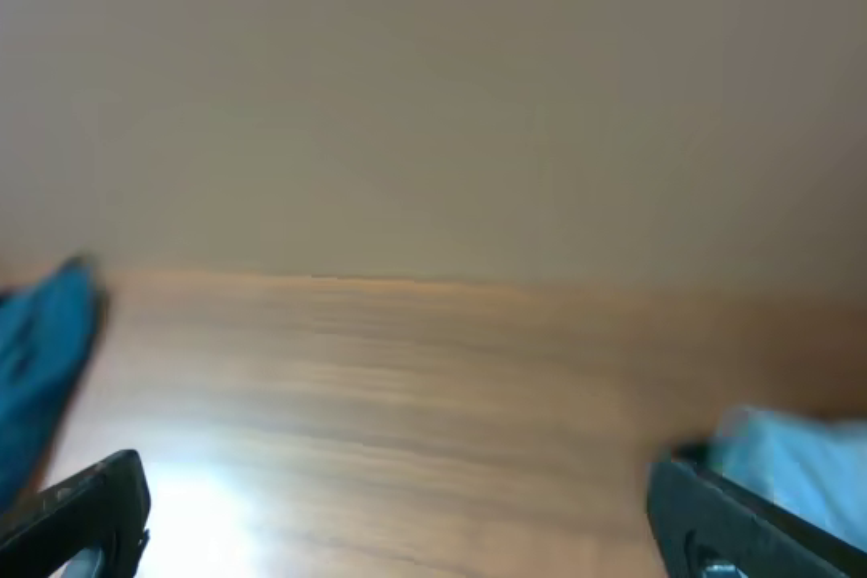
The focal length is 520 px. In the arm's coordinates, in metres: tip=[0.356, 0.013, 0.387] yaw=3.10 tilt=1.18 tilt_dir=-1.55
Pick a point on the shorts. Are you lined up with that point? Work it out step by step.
Shorts: pixel (822, 450)
Going straight down, the gripper lands: below the image
Error right in the image ≈ 0.260 m
Error up in the image ≈ 0.130 m
Image right, in the arm's axes = (cos(yaw), sin(yaw)) = (cos(3.10), sin(3.10)) = (-0.999, 0.042)
Image up, in the arm's axes = (-sin(yaw), cos(yaw)) = (-0.042, -0.999)
Move = error right · image right + error up · image up = 0.260 · (-0.999, 0.042) + 0.130 · (-0.042, -0.999) = (-0.265, -0.119) m
New position = tip + move = (0.356, 0.013) + (-0.265, -0.119) = (0.091, -0.106) m
Distance to move = √((-0.265)² + (-0.119)²) = 0.290 m
Lined up (within 0.02 m)? 0.290 ≥ 0.02, so no
